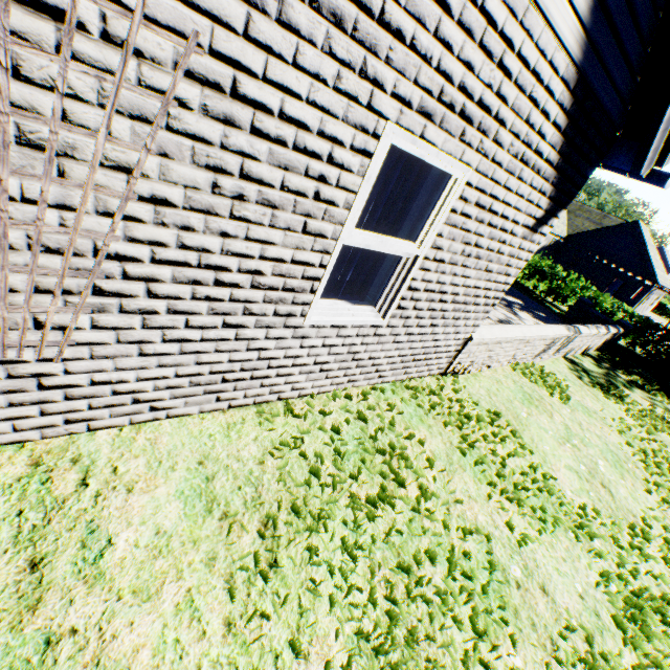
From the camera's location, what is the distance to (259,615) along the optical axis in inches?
76.2

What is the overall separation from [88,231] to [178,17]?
3.31ft

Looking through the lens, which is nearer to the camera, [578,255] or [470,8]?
[470,8]

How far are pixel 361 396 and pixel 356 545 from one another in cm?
168

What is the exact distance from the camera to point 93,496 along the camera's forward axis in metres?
2.10

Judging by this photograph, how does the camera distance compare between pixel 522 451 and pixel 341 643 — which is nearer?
pixel 341 643

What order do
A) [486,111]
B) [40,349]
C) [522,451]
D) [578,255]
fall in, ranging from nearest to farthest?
1. [40,349]
2. [486,111]
3. [522,451]
4. [578,255]

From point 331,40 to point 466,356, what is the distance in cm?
448

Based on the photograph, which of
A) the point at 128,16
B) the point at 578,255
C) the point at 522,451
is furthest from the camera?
the point at 578,255

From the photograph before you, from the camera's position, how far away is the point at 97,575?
1792 millimetres

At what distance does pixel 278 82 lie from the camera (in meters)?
1.68

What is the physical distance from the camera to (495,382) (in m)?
5.88

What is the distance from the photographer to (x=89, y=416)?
2.34 m

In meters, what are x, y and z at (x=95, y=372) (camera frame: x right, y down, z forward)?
(-1.54, 0.24, 2.15)

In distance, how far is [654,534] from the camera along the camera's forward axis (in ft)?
13.7

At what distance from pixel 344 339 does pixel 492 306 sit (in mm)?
2525

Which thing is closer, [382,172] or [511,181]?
[382,172]

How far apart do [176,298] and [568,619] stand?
13.2 ft

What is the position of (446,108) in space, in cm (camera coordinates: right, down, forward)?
(76, -154, 228)

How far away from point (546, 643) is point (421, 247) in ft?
10.9

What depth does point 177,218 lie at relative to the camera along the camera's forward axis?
1829mm

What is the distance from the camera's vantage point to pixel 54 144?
4.53 ft

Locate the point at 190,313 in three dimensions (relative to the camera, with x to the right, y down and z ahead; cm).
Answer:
(-97, -14, 224)
